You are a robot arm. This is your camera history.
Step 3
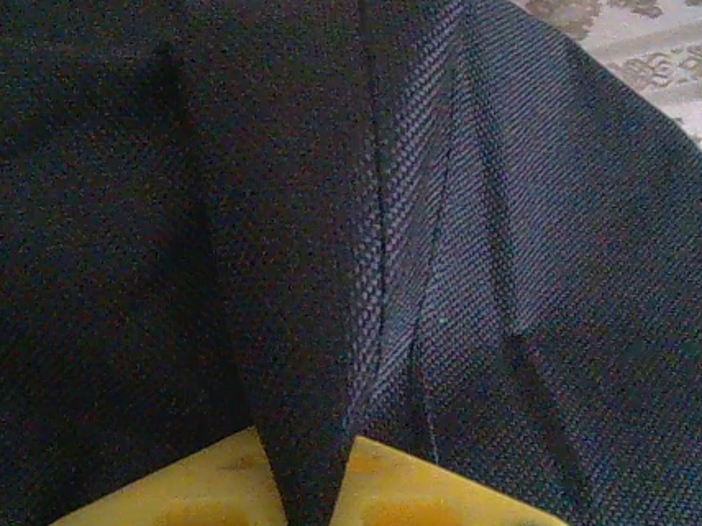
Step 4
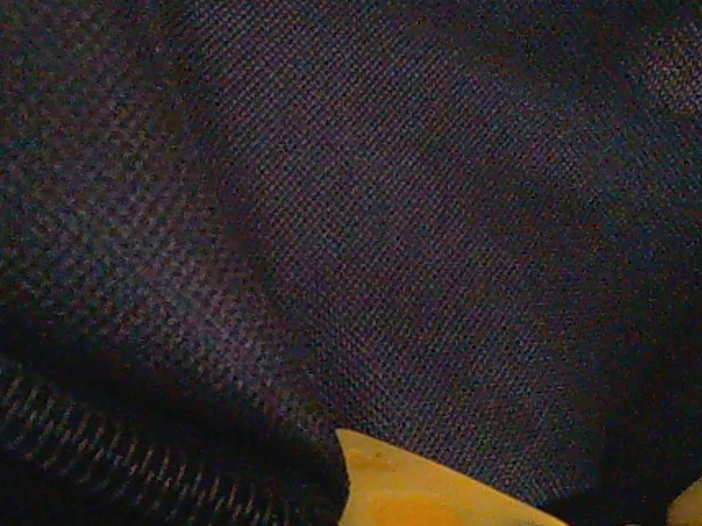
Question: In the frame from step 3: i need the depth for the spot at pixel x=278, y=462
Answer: approximately 2.9 inches

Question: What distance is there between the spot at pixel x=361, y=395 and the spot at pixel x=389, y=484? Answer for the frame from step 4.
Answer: approximately 1.5 inches

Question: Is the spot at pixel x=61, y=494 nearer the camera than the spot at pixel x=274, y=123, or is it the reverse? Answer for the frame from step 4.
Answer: the spot at pixel x=61, y=494

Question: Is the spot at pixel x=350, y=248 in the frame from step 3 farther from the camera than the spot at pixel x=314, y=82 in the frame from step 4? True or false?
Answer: false

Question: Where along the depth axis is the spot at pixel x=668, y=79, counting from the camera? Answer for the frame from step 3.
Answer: approximately 23.3 inches

